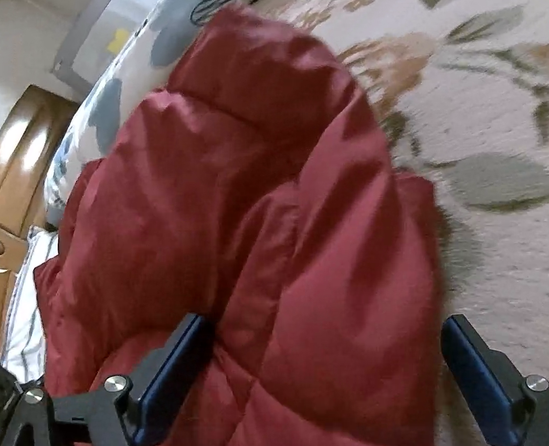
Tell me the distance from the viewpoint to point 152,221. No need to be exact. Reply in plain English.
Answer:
The camera is separated from point 152,221 by 5 inches.
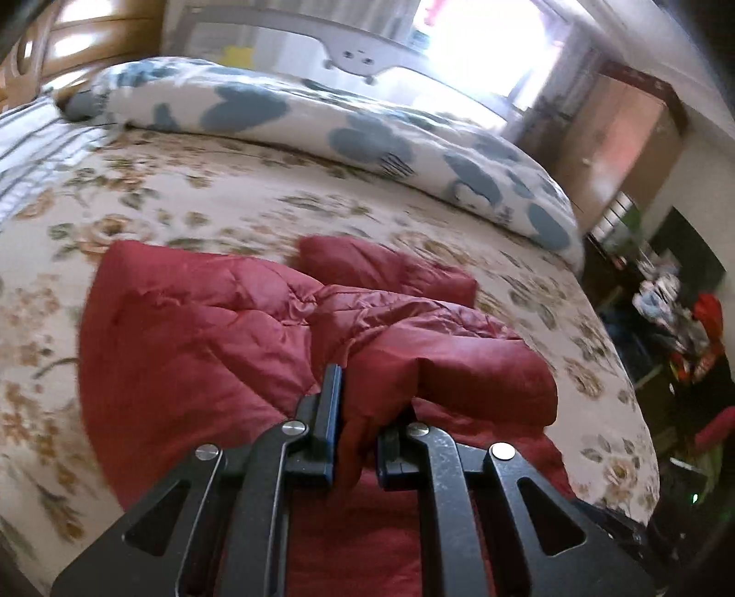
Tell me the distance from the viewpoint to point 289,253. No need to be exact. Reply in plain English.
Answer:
The camera is separated from point 289,253 by 15 inches.
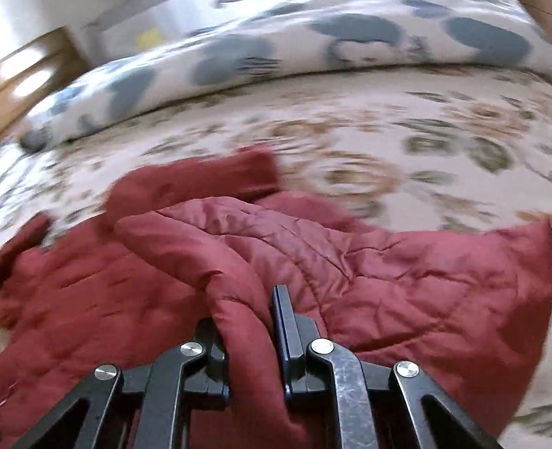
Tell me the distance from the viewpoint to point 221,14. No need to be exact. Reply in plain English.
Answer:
The camera is separated from point 221,14 by 43 inches.
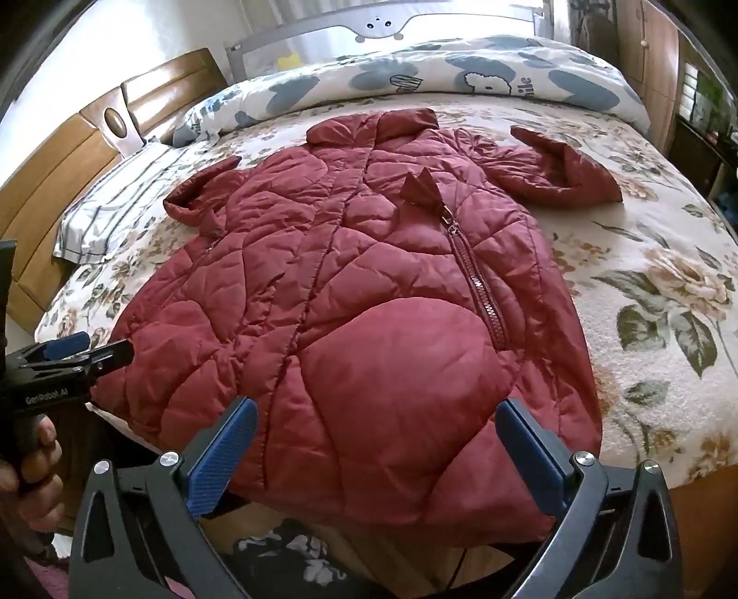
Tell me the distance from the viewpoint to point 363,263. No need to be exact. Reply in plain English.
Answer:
The camera is separated from point 363,263 by 10 inches.
